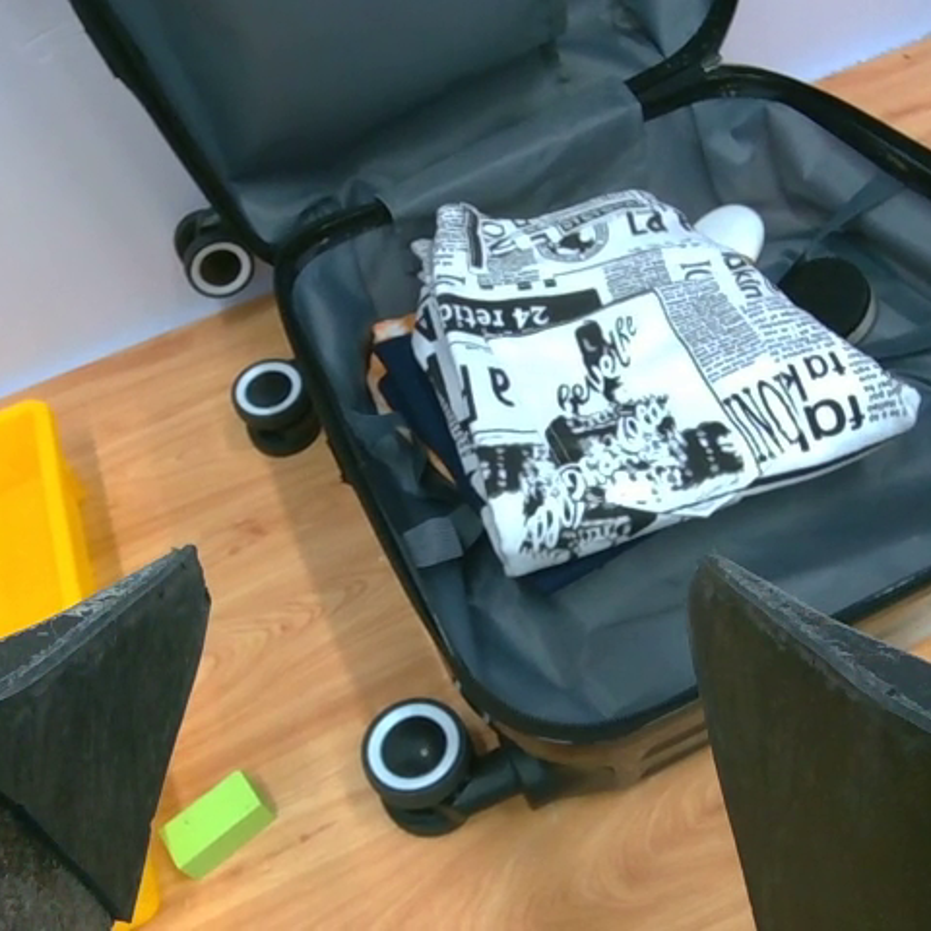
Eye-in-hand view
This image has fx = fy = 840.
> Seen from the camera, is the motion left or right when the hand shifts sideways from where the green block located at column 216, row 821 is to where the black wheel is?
right
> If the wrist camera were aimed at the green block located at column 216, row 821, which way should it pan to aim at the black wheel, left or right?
right
